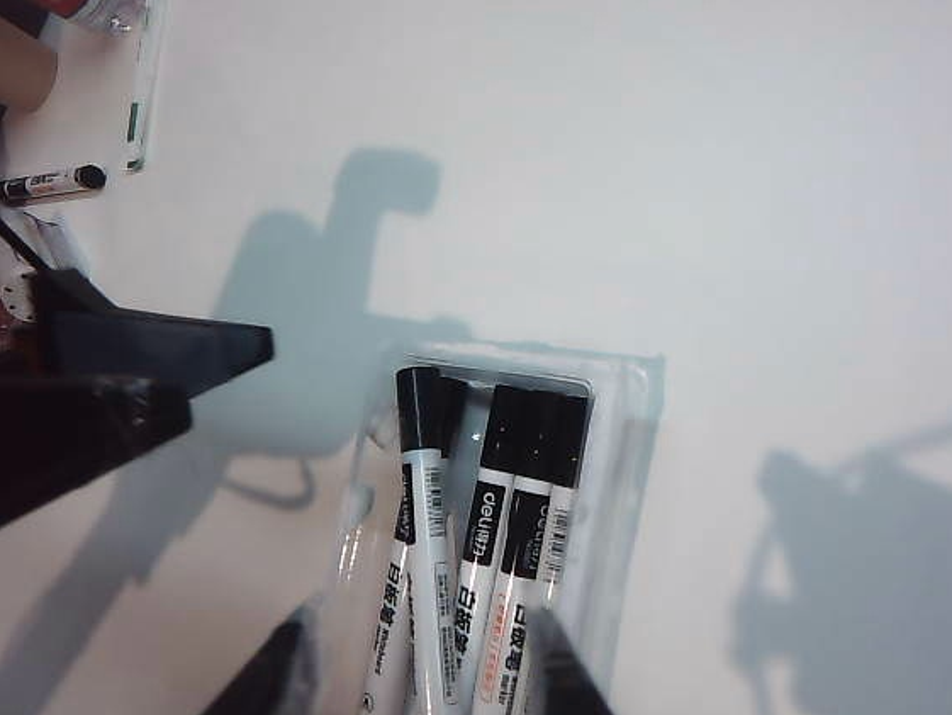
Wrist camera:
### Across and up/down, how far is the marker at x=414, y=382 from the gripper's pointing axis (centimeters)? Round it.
Go 2 cm to the left and 9 cm down.

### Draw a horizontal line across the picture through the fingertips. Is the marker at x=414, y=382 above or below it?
In the picture, the marker at x=414, y=382 is above the fingertips.

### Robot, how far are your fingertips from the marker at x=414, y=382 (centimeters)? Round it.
The gap is 19 cm.

